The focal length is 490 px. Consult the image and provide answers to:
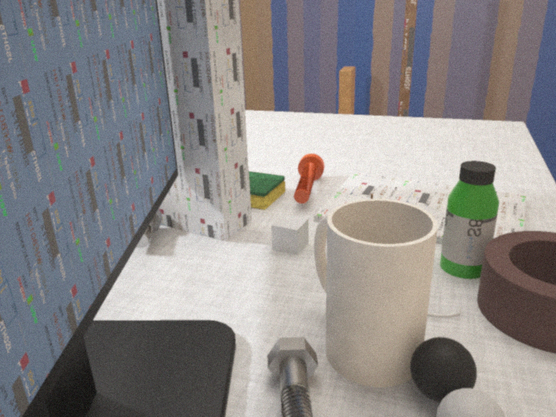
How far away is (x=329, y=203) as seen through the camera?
2.033 ft

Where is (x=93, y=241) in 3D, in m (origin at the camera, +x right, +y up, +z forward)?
(-0.118, -0.021, 0.315)

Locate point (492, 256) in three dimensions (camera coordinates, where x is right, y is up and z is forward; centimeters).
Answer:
(18.1, -4.0, 41.8)

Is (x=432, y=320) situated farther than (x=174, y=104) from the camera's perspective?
No

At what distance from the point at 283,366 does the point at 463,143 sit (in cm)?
64.3

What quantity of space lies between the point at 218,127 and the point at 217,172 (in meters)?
0.049

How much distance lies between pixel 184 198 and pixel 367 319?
29.8 cm

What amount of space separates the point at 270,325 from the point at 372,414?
0.389 ft

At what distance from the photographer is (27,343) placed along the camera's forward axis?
0.235 m

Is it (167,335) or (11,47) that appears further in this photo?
(167,335)

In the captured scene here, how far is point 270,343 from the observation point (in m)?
0.396

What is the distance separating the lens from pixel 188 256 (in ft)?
1.730

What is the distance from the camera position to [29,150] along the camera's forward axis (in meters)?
0.240

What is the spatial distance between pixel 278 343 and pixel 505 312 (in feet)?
0.610

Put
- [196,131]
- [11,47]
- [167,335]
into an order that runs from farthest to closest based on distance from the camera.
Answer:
1. [196,131]
2. [167,335]
3. [11,47]

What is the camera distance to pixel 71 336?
28.1 centimetres

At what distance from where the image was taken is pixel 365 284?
31.9 cm

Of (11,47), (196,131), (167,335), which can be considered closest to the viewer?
(11,47)

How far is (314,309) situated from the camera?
43.6 cm

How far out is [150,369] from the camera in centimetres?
35.9

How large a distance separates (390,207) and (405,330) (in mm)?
90

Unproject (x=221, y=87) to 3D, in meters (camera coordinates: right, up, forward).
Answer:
(-0.057, 0.122, 0.497)
